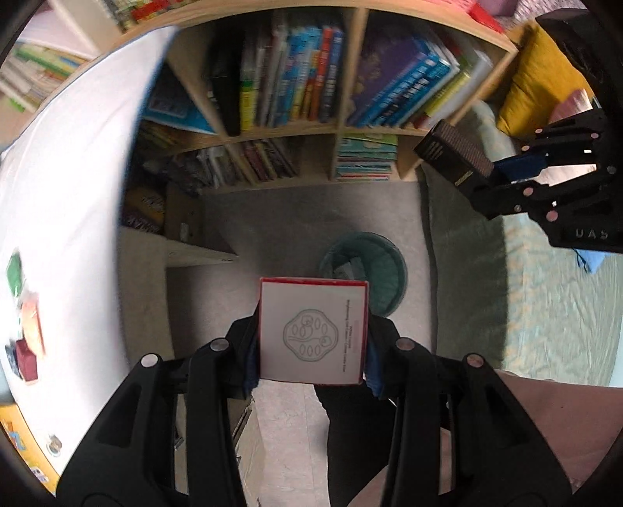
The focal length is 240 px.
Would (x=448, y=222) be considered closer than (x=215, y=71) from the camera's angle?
No

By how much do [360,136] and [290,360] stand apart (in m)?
0.73

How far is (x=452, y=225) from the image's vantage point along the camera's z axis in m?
0.70

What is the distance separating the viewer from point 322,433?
0.81 metres

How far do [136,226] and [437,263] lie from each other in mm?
1008

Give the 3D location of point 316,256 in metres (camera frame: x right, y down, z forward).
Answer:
(0.013, 0.046, 0.905)

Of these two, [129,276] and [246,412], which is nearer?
[129,276]

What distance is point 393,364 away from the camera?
6.9cm

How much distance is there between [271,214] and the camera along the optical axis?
3.017 ft

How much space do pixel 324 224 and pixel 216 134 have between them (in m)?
0.53

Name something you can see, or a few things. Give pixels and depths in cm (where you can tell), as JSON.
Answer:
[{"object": "round teal waste bin", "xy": [366, 268], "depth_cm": 82.1}, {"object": "orange packet", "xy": [31, 324]}, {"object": "wooden bookshelf", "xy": [331, 128], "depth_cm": 55.1}, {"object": "white table", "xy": [66, 202]}, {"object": "black box", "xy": [453, 157], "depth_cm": 12.7}, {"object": "dark red box", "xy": [25, 361]}]

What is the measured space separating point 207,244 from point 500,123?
3.609 ft

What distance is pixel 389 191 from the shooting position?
93.3 centimetres

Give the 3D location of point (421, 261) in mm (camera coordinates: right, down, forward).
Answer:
(438, 73, 898)

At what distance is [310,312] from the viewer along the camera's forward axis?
8.1 cm

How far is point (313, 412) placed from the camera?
2.690 ft

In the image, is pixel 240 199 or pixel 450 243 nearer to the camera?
pixel 450 243

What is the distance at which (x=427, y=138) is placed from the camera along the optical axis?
0.435ft
